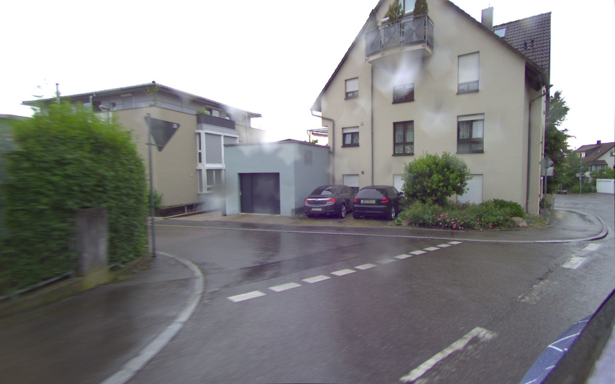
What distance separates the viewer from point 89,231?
4.49m

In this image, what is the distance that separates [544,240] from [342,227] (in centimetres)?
622

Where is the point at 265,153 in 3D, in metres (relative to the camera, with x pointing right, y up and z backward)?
(-1.93, 1.71, -16.15)

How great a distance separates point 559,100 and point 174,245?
1288 inches

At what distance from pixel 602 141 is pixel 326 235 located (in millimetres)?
89796

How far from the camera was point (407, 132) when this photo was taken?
17443mm

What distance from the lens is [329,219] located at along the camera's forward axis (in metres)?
13.8

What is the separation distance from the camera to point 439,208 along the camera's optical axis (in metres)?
12.0

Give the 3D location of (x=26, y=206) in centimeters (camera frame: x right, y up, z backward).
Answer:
(-326, -20, -374)

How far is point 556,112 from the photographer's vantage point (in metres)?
28.1

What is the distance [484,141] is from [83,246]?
16.0 metres

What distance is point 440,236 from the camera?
1001 centimetres

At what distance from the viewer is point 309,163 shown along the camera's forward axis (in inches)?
672

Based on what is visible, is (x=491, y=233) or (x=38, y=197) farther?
(x=491, y=233)

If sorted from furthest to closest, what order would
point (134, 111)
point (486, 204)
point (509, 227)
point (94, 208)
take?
point (134, 111), point (486, 204), point (509, 227), point (94, 208)

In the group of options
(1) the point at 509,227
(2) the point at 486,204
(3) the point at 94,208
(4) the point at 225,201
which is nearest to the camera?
(3) the point at 94,208

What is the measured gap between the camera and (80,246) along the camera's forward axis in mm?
4462

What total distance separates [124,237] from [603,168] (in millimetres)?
85516

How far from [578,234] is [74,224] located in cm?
1351

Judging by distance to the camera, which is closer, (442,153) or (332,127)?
(442,153)

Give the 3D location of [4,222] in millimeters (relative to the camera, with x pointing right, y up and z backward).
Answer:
(-3285, -364, -3491)

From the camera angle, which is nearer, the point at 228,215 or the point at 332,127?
the point at 228,215

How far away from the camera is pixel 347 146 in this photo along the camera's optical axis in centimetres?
1925
